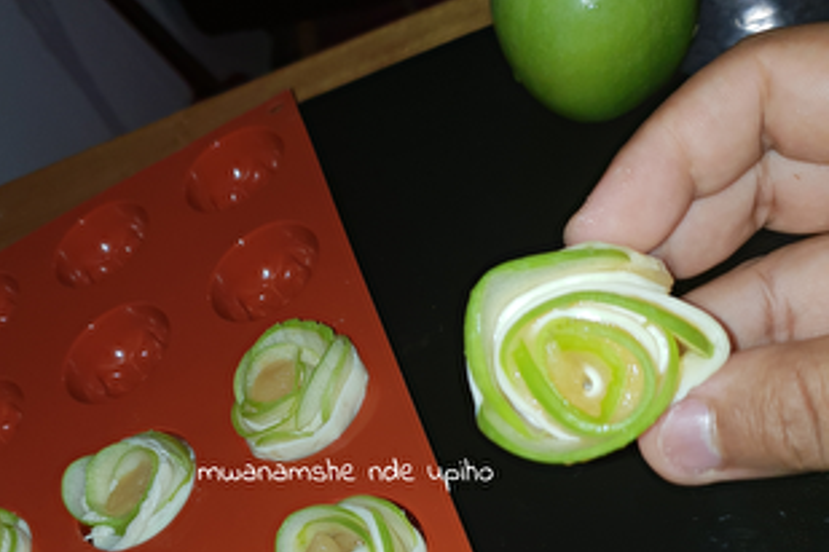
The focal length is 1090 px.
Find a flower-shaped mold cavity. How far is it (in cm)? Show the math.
Pixel: (264, 271)
Opposite edges: (218, 312), (315, 234)
Apparent size = sqrt((315 - 218)^2 + (312 - 234)^2) = 124 px
True size: about 4.3 cm
Depth = focal length * true size / apparent size = 1090 * 4.3 / 124 = 37.8 cm
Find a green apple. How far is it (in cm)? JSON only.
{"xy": [596, 1], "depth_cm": 30.1}
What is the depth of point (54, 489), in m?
0.359
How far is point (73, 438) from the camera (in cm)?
36.4
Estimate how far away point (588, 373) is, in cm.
22.5
